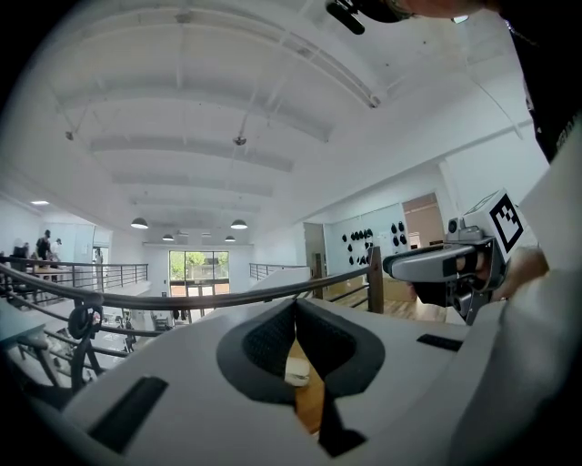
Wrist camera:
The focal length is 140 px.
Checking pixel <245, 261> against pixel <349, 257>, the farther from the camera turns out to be pixel <245, 261>.
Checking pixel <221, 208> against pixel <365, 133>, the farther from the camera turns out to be pixel <221, 208>.
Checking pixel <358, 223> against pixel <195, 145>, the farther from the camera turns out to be pixel <358, 223>.
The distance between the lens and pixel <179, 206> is 4.30 m.
